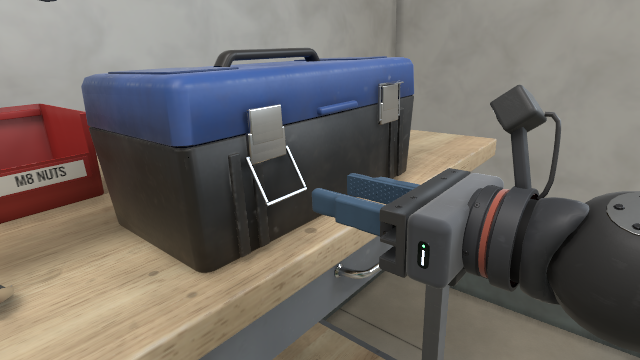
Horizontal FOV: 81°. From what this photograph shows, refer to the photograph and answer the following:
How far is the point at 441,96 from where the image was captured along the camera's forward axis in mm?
1579

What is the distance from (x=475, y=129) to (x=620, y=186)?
0.512 meters

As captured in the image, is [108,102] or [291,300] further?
[291,300]

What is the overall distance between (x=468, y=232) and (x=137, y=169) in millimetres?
304

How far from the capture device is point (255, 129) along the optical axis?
0.345 metres

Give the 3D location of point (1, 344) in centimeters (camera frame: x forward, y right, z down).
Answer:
(27.5, -23.3, 12.0)

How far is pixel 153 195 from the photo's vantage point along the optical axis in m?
0.362

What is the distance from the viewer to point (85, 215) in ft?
1.638

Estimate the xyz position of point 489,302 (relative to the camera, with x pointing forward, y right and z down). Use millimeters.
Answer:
(1684, 757, 547)

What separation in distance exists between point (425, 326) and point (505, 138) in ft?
2.817

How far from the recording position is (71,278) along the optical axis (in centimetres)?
35.5

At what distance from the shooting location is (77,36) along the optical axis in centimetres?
75.5

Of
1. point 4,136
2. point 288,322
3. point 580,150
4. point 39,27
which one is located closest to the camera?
point 288,322

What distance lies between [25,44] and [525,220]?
2.824 ft

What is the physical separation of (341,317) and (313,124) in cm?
138.7

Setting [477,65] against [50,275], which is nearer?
[50,275]

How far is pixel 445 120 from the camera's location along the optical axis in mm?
1596

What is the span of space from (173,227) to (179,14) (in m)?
0.732

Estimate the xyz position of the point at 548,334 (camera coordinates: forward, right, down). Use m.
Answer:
(1.485, 0.901, 0.609)

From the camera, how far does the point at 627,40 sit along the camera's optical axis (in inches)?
45.37

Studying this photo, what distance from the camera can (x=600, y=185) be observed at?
1299 millimetres

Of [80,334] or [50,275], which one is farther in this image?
[50,275]

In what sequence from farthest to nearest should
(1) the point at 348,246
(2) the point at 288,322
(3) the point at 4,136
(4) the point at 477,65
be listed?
(4) the point at 477,65 > (3) the point at 4,136 > (2) the point at 288,322 > (1) the point at 348,246
